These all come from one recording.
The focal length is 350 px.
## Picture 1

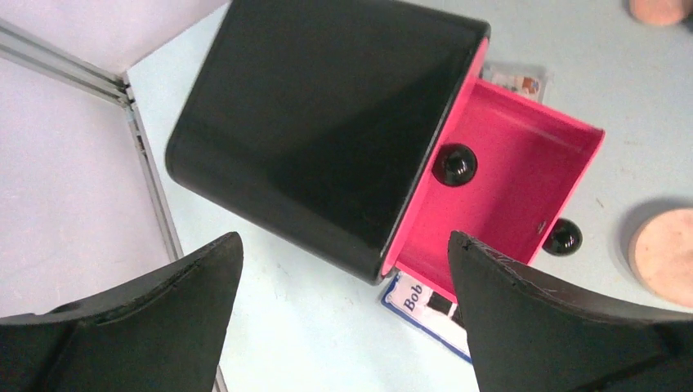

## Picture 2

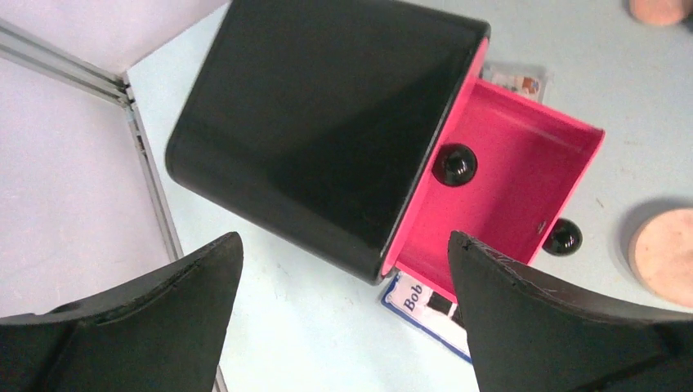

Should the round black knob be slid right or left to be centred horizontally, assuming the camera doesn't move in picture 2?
left
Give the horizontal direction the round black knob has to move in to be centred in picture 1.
left
